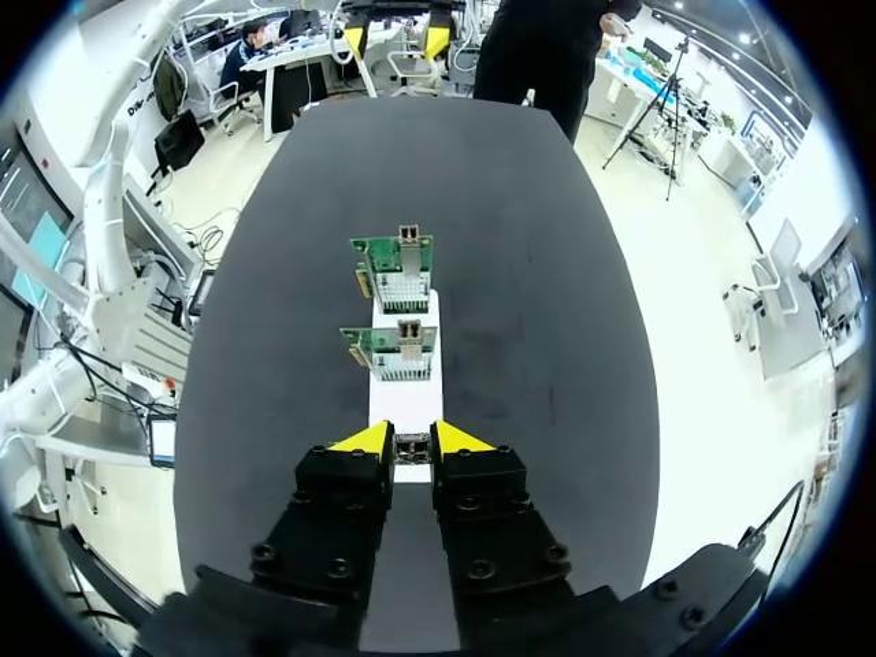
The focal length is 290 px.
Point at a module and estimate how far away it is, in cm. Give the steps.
Location: (393, 273)
Endpoints: (357, 269), (431, 269)
Apparent size = 431 − 357 = 74 px
Actual size ≈ 6.6 cm
Distance = focal length × actual size / apparent size = 290 × 6.6 / 74 = 25.9 cm
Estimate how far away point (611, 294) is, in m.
0.36
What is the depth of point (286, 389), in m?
0.32
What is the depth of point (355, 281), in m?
0.38
